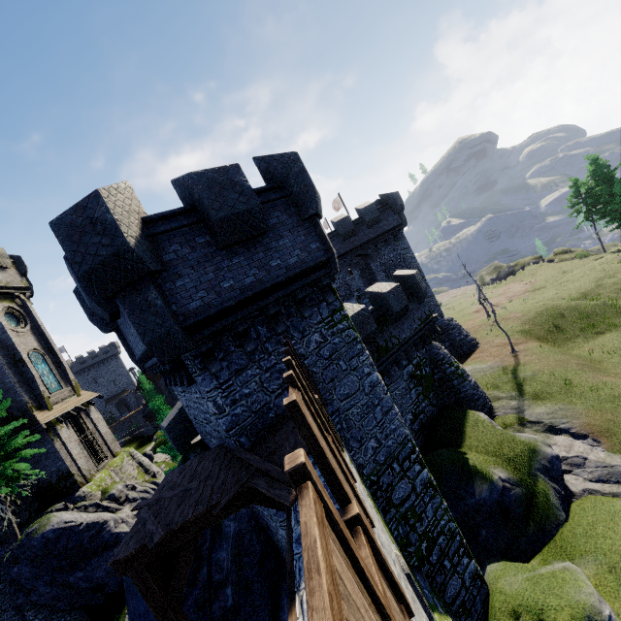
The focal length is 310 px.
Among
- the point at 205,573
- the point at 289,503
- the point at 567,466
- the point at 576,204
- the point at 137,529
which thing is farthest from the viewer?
the point at 576,204

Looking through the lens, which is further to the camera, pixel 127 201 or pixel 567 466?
pixel 567 466

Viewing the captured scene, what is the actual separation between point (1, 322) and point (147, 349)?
24995 mm

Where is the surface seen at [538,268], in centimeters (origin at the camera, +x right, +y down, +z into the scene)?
(3934, -730, 5369)

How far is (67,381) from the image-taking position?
27.1 m

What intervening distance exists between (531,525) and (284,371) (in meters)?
12.5

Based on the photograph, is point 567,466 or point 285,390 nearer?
point 285,390

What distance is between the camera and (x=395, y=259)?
92.7 feet

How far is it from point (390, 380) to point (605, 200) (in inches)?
1834

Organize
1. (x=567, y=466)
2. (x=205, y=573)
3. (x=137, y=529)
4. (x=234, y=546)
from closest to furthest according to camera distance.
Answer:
(x=137, y=529), (x=205, y=573), (x=234, y=546), (x=567, y=466)

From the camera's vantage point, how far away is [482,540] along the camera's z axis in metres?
13.2

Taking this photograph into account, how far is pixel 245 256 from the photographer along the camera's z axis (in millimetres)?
7953

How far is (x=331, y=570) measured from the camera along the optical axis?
3.99ft

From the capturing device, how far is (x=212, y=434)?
29.7 ft

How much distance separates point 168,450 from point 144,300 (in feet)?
50.8

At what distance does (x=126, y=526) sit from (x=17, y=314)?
755 inches

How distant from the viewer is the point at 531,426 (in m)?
16.7

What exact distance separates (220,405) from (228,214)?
4519 millimetres

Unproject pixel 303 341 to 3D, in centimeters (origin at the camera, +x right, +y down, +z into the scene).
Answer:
(-21, 87, 888)

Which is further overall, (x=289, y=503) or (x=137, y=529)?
(x=137, y=529)

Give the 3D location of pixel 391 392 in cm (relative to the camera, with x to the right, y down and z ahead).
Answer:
(448, 454, 1719)

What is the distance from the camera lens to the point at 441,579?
9742 mm

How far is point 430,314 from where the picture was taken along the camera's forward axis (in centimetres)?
1953
